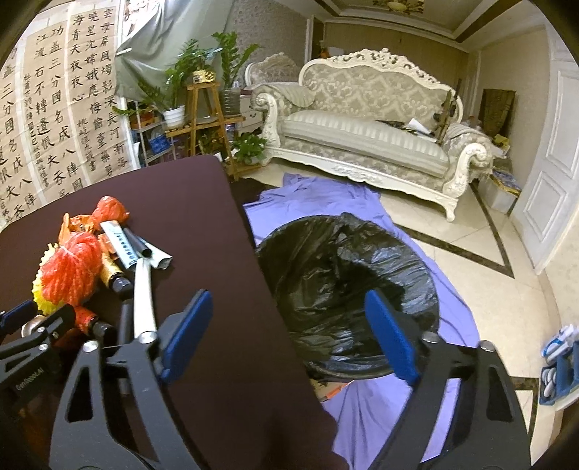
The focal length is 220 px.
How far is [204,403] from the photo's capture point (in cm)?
11.0

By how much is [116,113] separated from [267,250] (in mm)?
1259

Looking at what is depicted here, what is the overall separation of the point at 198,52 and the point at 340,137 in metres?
1.113

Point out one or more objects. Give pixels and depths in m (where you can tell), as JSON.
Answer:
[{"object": "purple sheet", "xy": [365, 405], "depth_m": 0.536}, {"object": "floor", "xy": [489, 253]}]

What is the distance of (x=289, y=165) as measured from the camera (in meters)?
1.848

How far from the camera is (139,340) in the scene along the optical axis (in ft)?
0.198

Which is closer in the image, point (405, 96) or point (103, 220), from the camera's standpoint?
point (103, 220)

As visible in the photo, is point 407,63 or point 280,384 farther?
point 407,63

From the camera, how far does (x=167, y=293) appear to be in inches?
6.88

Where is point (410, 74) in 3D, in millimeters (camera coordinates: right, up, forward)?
(1125, 1507, 1479)

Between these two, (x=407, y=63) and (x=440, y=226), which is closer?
(x=440, y=226)

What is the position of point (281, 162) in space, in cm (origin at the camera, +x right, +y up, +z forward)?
(-8.2, 63.1, 189.8)

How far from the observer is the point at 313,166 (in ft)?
5.447

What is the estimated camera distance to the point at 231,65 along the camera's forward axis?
114.1 centimetres

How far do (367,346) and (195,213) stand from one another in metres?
0.332

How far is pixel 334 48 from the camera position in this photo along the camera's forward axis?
374.6 centimetres

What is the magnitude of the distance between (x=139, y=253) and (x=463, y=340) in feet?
3.723

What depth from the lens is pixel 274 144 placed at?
1.682 meters
